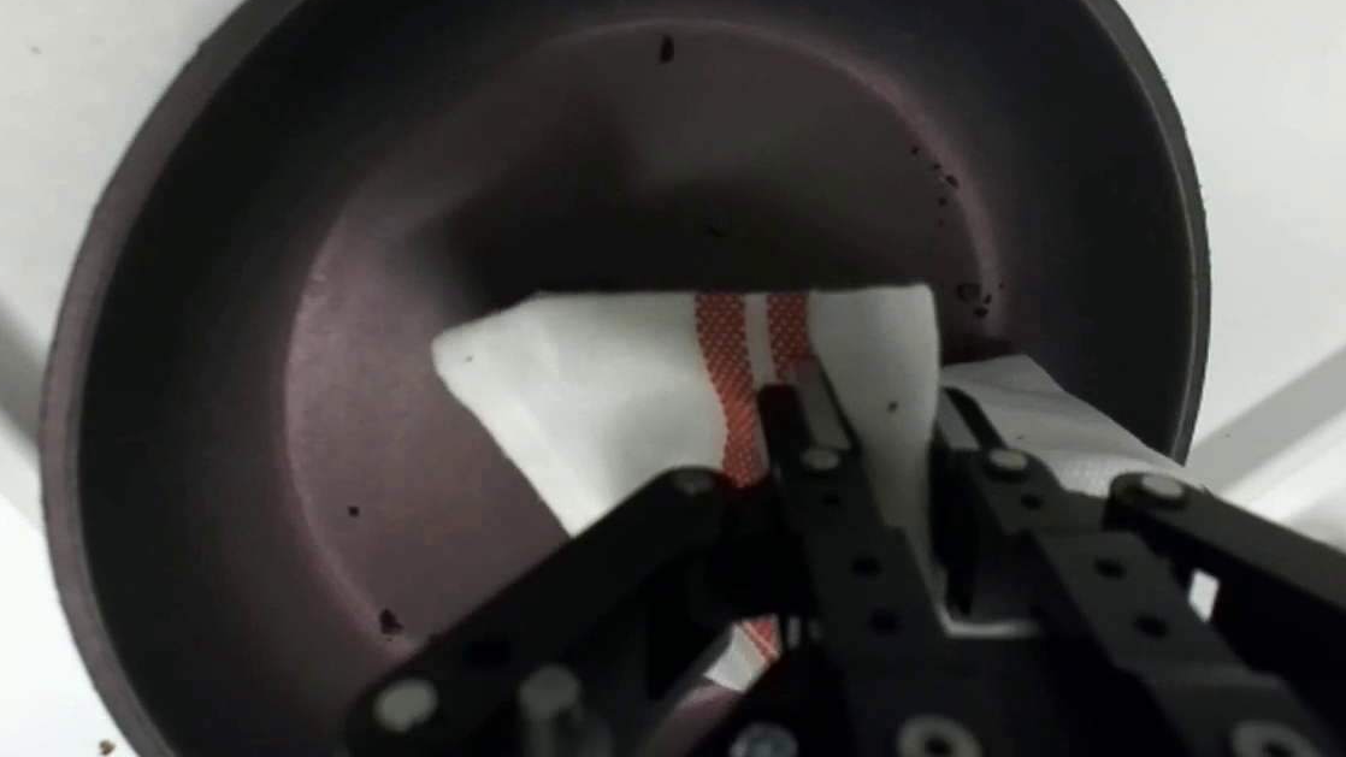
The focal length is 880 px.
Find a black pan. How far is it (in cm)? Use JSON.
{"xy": [573, 90], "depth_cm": 24.3}
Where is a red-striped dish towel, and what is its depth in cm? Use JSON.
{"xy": [604, 382], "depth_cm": 17.9}
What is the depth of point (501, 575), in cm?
27.7
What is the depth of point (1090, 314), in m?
0.296
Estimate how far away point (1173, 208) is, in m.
0.255
